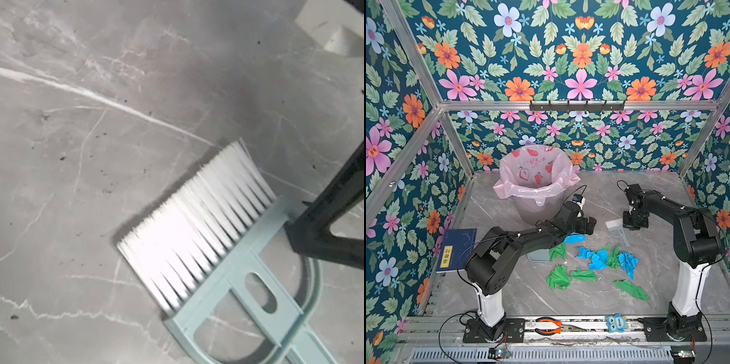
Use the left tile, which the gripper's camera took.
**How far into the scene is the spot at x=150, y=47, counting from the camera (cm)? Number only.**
29.0

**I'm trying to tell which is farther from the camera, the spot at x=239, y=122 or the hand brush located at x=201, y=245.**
spot at x=239, y=122

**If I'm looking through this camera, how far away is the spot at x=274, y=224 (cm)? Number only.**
29.1

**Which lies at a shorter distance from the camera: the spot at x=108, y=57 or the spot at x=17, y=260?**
spot at x=17, y=260

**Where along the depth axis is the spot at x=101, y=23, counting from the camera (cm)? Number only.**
27.5

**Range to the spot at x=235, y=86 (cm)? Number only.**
32.1

